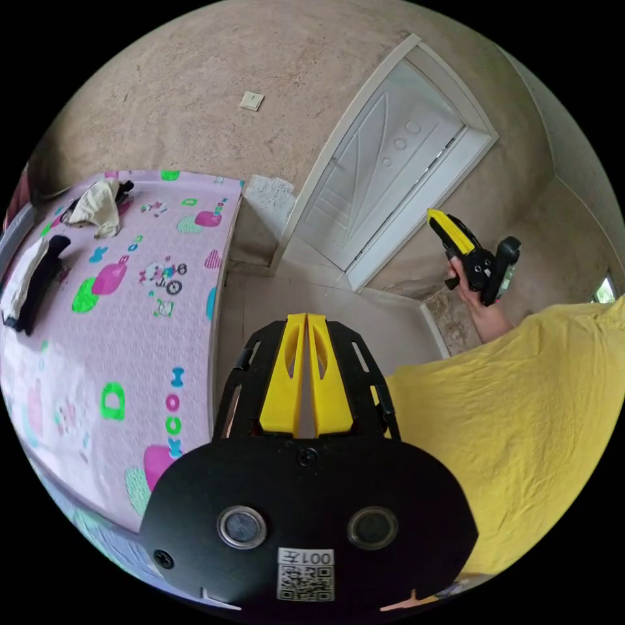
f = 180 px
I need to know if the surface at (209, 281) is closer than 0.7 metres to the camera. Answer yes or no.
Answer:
Yes
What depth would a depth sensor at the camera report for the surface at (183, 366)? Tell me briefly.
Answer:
Estimated at 0.344 metres.
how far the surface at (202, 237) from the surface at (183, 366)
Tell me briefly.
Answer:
About 0.501 metres.
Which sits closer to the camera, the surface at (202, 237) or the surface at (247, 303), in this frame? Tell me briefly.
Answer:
I'd say the surface at (202, 237).
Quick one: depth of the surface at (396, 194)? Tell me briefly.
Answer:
That's 1.266 metres.
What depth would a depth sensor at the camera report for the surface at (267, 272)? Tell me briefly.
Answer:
About 1.358 metres.
